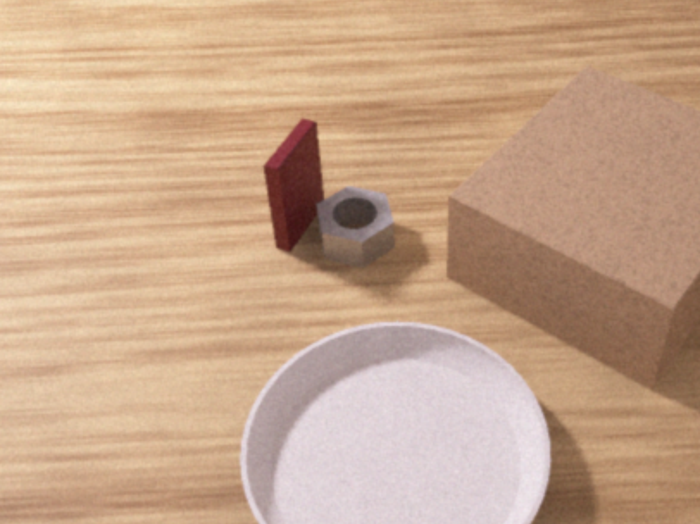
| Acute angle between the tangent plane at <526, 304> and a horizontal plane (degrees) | 90 deg |
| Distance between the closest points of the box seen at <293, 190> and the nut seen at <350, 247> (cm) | 0.6 cm |
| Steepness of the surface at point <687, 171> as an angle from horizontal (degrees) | 0 deg |
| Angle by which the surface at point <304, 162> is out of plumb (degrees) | 0 deg |
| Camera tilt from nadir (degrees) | 43 deg |
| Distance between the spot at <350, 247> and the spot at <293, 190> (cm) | 4.2 cm |
